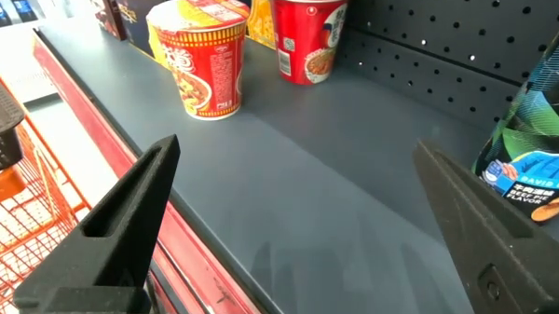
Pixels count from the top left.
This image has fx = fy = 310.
Question: Depth check: is the point at column 443, row 207 in front of the shelf at column 352, row 202 from the camera's point of view? Return JSON.
Answer: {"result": true}

Question: Which is closer to where the photo was taken from, the point at column 167, row 95 or the point at column 321, row 233? Return JSON.
Answer: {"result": "point at column 321, row 233"}

Question: Which one is more in the foreground, the point at column 243, row 8 or the point at column 111, row 253? Return JSON.
Answer: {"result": "point at column 111, row 253"}

Question: Give me the depth of the point at column 344, row 154. (Unit: cm) Return JSON.
Answer: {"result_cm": 31.0}

Question: From the camera, how far is the point at column 404, row 168, in cm? Return JSON.
Answer: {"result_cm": 29.6}

